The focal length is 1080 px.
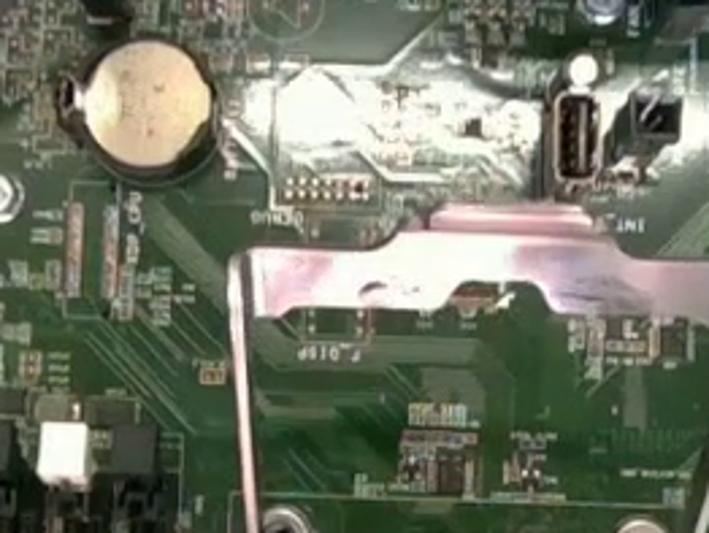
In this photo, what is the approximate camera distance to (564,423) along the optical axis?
0.541ft

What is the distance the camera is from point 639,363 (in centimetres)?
16.7

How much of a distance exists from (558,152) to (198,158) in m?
0.055

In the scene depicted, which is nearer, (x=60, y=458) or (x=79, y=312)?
(x=60, y=458)

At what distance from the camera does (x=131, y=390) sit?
16.7cm

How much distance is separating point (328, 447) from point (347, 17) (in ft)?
0.225

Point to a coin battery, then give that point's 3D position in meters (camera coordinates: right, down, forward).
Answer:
(139, 104), at (-0.033, -0.024, 0.169)

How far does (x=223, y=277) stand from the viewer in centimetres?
17.1

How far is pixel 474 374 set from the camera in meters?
0.167

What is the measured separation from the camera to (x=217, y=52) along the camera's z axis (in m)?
0.177

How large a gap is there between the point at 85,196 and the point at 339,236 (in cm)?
4.1

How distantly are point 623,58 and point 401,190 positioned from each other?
0.042 metres

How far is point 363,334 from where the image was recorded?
0.168 m

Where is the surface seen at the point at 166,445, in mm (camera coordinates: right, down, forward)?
(-29, 28, 165)

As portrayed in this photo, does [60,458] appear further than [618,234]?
No

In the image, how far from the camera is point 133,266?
170 mm

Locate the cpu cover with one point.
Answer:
[404,285]

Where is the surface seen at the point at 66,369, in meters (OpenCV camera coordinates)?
(-0.045, 0.016, 0.167)
